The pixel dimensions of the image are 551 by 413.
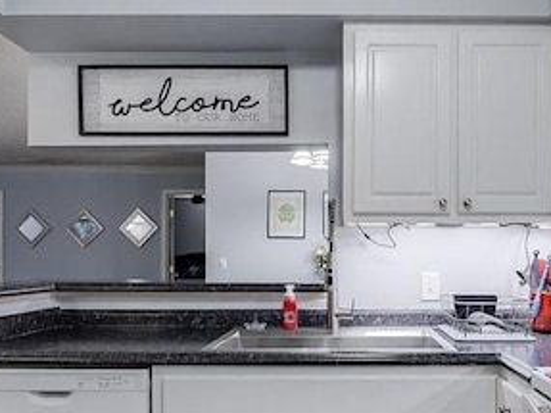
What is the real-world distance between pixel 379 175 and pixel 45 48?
1.53 meters

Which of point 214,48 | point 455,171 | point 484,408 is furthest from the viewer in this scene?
point 214,48

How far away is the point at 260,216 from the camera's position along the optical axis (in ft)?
9.02

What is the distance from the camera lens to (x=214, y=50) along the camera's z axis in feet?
9.20

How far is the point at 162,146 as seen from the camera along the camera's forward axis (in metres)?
2.77

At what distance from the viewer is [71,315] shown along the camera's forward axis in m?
2.71

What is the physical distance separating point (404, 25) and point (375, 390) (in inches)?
54.0

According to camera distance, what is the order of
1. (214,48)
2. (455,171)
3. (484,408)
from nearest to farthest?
(484,408), (455,171), (214,48)

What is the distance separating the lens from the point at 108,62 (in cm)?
286

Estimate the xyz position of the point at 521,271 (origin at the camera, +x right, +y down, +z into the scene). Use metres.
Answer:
(1.05, 0.28, 2.53)

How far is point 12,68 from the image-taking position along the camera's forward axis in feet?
13.9

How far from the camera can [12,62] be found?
414 cm

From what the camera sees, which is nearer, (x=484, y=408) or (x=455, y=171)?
(x=484, y=408)

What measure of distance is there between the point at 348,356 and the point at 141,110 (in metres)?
1.47

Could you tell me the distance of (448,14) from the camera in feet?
7.68

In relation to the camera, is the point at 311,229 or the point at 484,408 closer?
the point at 484,408

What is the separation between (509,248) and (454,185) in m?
0.47

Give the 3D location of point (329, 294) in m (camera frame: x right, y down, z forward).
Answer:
(0.23, 0.37, 2.59)

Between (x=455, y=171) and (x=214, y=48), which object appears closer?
(x=455, y=171)

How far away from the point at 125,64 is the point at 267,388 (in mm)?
1602

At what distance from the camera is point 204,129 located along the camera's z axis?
2749 millimetres

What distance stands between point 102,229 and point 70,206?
123 cm

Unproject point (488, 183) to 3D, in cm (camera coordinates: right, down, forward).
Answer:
(81, -9, 230)
